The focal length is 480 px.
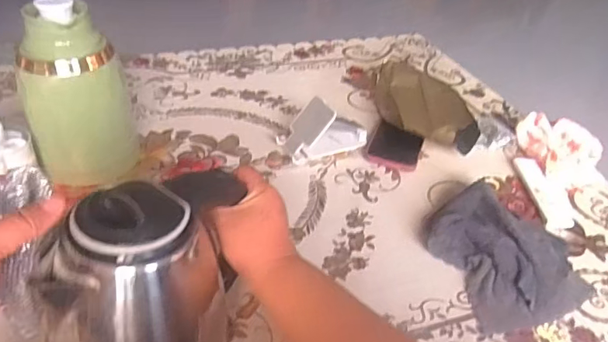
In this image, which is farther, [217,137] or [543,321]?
[217,137]

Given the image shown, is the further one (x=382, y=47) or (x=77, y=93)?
(x=382, y=47)

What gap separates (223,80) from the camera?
905 mm

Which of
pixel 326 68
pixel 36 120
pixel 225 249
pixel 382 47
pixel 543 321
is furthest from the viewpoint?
pixel 382 47

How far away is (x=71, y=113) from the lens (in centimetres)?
60.7

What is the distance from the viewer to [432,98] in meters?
0.793

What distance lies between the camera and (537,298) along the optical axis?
554 millimetres

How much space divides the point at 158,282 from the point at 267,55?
0.721 metres

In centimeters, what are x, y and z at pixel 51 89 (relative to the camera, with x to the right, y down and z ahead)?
(-30.7, -9.9, 58.4)

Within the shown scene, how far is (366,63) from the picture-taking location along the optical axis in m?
1.022

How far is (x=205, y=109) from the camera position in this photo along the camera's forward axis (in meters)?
0.821

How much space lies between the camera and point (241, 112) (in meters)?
0.826

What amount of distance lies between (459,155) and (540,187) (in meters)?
0.123

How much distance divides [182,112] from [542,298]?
593 mm

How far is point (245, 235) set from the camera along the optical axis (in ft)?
1.398

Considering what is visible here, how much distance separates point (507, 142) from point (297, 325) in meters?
0.568

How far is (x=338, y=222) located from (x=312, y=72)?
41.9cm

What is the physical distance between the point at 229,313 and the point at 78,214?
8.86 inches

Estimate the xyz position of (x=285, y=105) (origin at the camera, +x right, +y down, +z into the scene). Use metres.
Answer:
(-0.033, -0.116, 0.857)

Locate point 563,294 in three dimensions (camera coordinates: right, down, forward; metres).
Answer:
(0.304, 0.145, 0.571)

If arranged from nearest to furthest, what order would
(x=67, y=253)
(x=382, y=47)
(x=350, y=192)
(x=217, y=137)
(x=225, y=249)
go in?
1. (x=67, y=253)
2. (x=225, y=249)
3. (x=350, y=192)
4. (x=217, y=137)
5. (x=382, y=47)

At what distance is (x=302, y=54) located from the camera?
3.351 ft

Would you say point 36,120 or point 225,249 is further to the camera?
point 36,120
